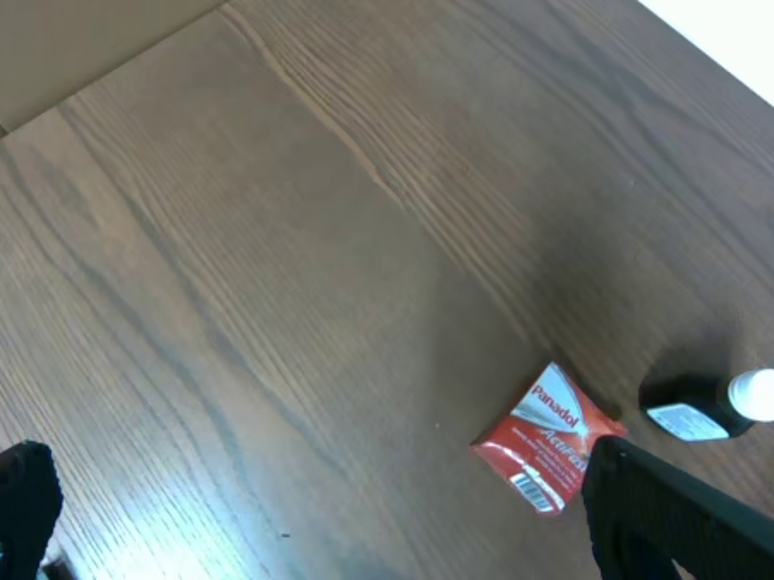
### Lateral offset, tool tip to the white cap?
right by 27.6cm

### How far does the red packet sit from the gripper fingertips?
roughly 35.3cm

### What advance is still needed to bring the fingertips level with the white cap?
roughly 19.8cm

